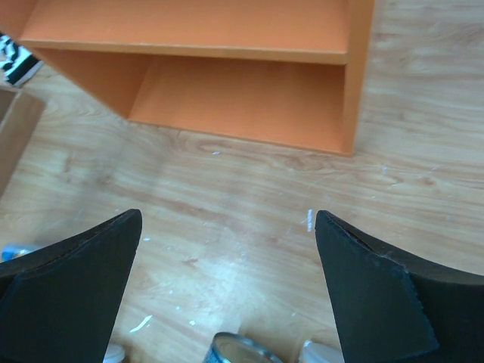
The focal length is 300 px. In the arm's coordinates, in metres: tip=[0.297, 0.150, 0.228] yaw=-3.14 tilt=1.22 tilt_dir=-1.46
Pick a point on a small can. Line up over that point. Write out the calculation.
Small can: pixel (229, 348)
Spot straight below the gripper: (286, 254)
Offset right in the picture ≈ -0.052 m
Offset up in the picture ≈ -0.091 m
Picture right, in the arm's axes = (cos(yaw), sin(yaw)) = (cos(-3.14), sin(-3.14)) = (-1.000, -0.002)
Picture up, in the arm's axes = (-sin(yaw), cos(yaw)) = (0.002, -1.000)
Move = offset right × picture right + offset up × picture up = -0.052 × (-1.000, -0.002) + (-0.091) × (0.002, -1.000) = (0.052, 0.091) m
New position = tip + move = (0.297, 0.150) + (0.052, 0.091) = (0.349, 0.241) m
Length of the move = √(0.052² + 0.091²) = 0.105 m
Lined up to begin with (within 0.02 m)? 0.105 ≥ 0.02, so no
